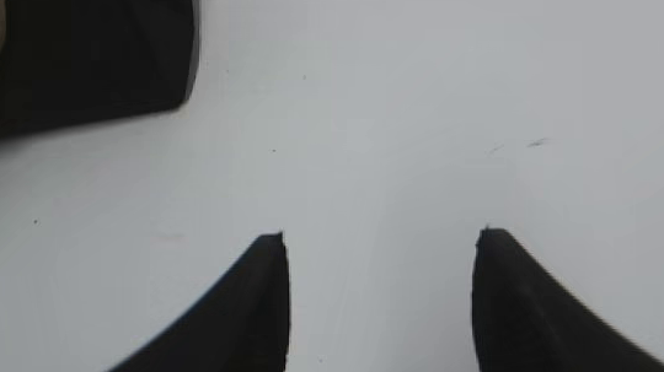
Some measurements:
Moving forward 10 centimetres along where it's aimed, does the hand stay short of the bag at pixel [100, 21]?

yes

Is the bag at pixel [100, 21] located at the right of the gripper, in this picture?

no

